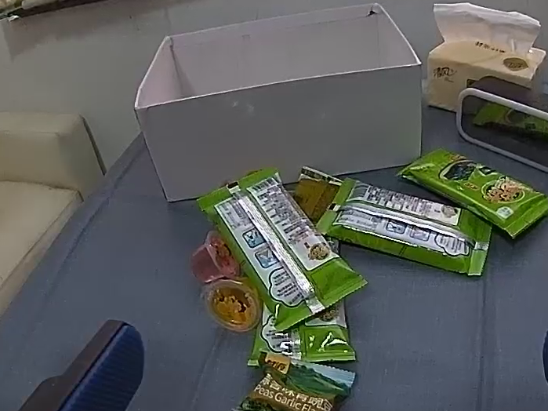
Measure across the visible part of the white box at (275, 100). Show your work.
True size: about 28.6 cm
Edge pixels: (139, 122), (422, 78)
Apparent size = sqrt((422 - 139)^2 + (122 - 78)^2) = 286 px
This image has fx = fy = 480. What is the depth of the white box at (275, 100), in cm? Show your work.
Depth = focal length * true size / apparent size = 480 * 28.6 / 286 = 48.0 cm
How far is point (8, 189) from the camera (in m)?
1.02
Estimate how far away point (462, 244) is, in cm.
41.4
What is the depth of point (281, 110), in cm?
46.7
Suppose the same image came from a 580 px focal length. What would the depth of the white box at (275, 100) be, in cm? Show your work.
Depth = focal length * true size / apparent size = 580 * 28.6 / 286 = 58.0 cm
